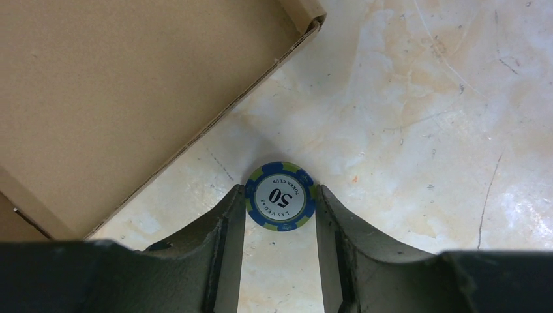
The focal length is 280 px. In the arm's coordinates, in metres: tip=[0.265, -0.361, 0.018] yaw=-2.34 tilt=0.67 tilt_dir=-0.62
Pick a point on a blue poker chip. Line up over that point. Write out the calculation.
Blue poker chip: pixel (281, 184)
Spot straight below the gripper: (281, 193)
Error right in the image: about 0.000 m
Error up in the image: about 0.006 m
Image right, in the arm's axes = (cos(yaw), sin(yaw)) = (cos(-2.34), sin(-2.34)) = (-0.696, -0.718)
Image up, in the arm's axes = (-sin(yaw), cos(yaw)) = (0.718, -0.696)
Move = error right * image right + error up * image up = 0.000 * (-0.696, -0.718) + 0.006 * (0.718, -0.696) = (0.004, -0.004) m
New position = tip + move = (0.265, -0.361) + (0.004, -0.004) = (0.269, -0.365) m
Distance to move = sqrt(0.004^2 + (-0.004)^2) = 0.006 m
Lined up before moving (within 0.02 m)? 0.006 < 0.02, so yes
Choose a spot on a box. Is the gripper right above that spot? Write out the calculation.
Box: pixel (131, 71)
Spot straight below the gripper: (281, 193)
Error right in the image: about -0.076 m
Error up in the image: about 0.063 m
Image right, in the arm's axes = (cos(yaw), sin(yaw)) = (cos(-2.34), sin(-2.34)) = (-0.696, -0.718)
Image up, in the arm's axes = (-sin(yaw), cos(yaw)) = (0.718, -0.696)
Move = error right * image right + error up * image up = -0.076 * (-0.696, -0.718) + 0.063 * (0.718, -0.696) = (0.098, 0.011) m
New position = tip + move = (0.265, -0.361) + (0.098, 0.011) = (0.363, -0.350) m
Distance to move = sqrt(0.098^2 + 0.011^2) = 0.099 m
Lined up (within 0.02 m)? 0.099 >= 0.02, so no
